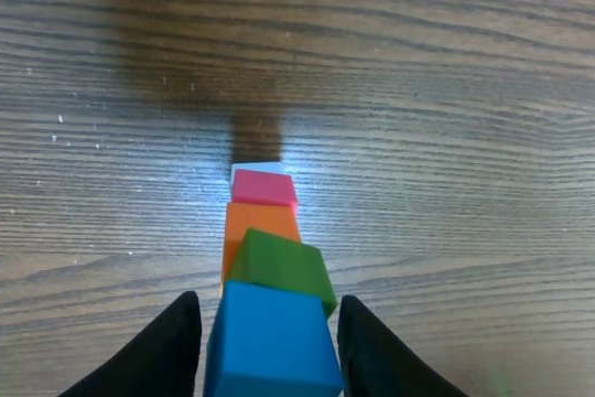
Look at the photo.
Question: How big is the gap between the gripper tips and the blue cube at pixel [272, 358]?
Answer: roughly 25 millimetres

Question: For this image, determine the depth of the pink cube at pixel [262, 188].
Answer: roughly 151 millimetres

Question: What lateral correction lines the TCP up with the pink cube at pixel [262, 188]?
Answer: left: 7 millimetres

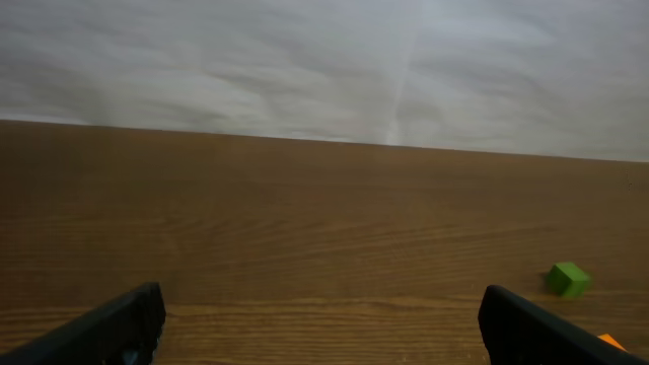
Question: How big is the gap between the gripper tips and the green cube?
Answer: roughly 380 millimetres

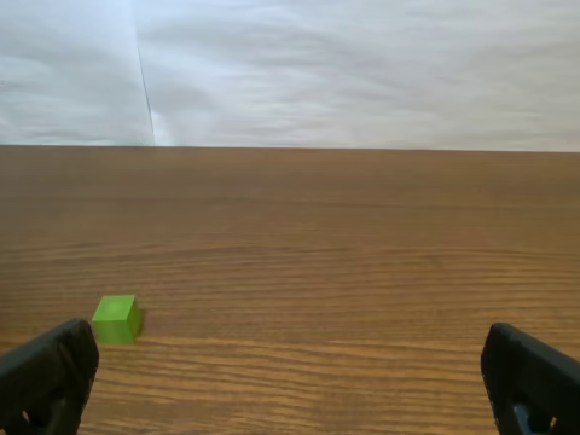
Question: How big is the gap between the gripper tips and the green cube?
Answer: roughly 240 millimetres

